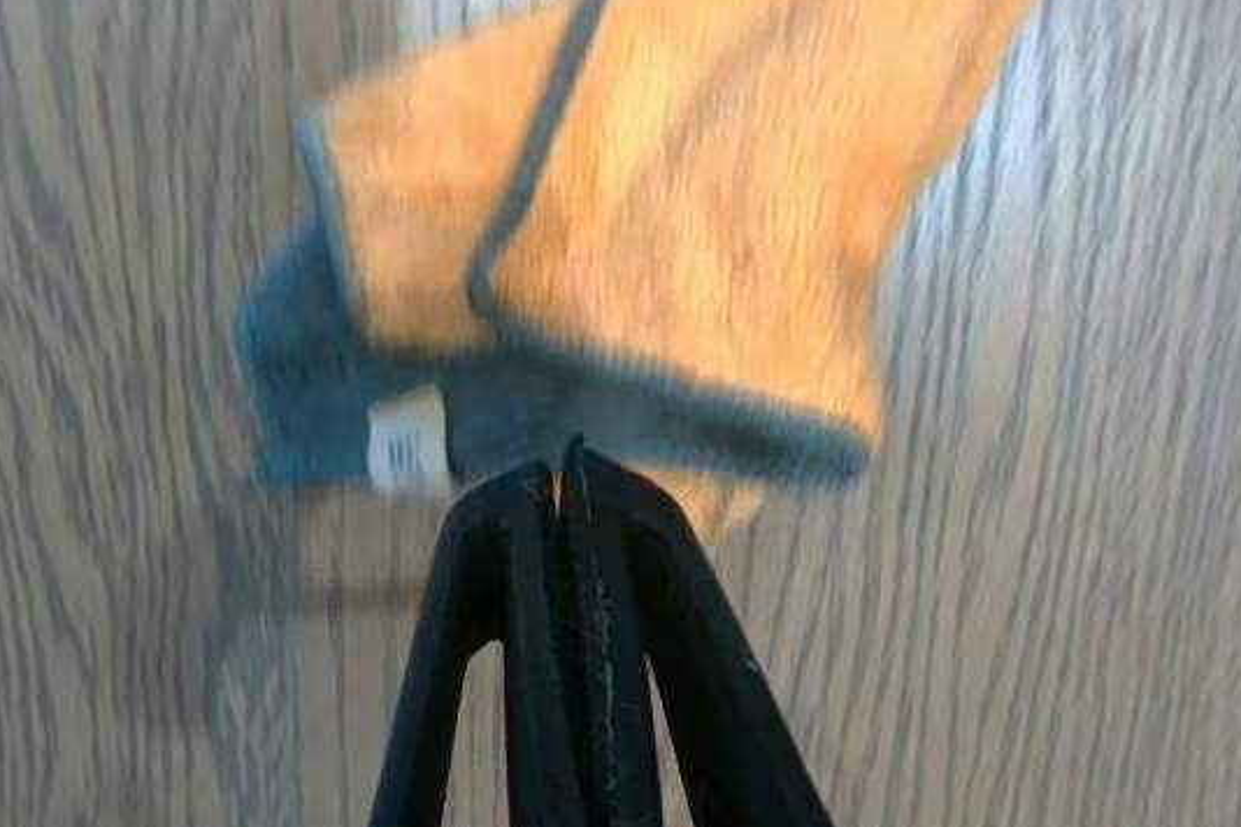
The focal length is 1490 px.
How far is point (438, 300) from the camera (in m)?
0.293
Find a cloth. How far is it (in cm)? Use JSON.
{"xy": [668, 191], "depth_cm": 27.6}
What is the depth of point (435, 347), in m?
0.299
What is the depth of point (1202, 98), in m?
0.312
